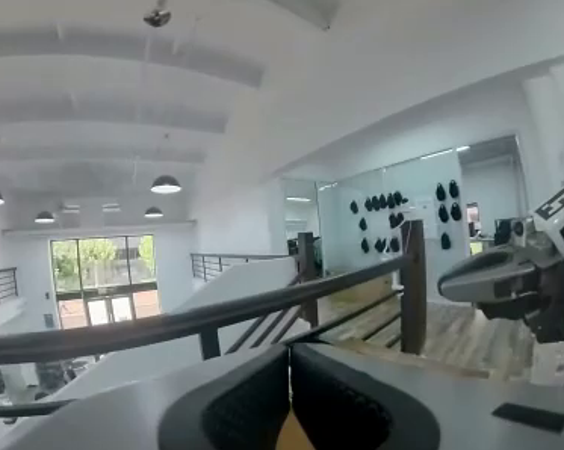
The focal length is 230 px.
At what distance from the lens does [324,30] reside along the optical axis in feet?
7.103

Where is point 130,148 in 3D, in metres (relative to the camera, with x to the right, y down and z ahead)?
(-3.338, -1.712, 4.416)

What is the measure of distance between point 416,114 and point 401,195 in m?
2.088

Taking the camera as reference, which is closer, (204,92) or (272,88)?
(272,88)

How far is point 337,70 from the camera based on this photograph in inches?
83.91

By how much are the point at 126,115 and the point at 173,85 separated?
3.667 ft

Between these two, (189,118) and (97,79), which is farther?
(189,118)

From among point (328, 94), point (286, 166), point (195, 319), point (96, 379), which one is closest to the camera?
point (195, 319)

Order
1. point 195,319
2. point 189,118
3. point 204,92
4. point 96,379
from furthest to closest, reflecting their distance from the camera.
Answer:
1. point 189,118
2. point 204,92
3. point 96,379
4. point 195,319

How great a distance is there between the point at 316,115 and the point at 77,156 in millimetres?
4845

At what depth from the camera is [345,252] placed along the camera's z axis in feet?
15.181

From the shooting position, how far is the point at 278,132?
302.9 cm

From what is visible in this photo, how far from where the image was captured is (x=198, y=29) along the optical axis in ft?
7.305

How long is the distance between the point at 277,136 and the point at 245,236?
1987 mm

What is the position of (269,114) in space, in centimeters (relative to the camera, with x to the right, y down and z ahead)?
(-17.9, -163.6, 317.4)

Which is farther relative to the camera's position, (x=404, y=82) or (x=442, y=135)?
(x=442, y=135)

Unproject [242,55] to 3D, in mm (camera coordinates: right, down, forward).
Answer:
(-561, -2428, 2818)

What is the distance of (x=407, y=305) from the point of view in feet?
5.064

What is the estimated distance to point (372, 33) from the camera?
1.744 meters

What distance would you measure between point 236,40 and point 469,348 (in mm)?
4451

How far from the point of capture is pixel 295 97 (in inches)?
106.07

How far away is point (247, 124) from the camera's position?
12.233 ft

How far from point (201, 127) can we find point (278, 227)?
2.513 metres
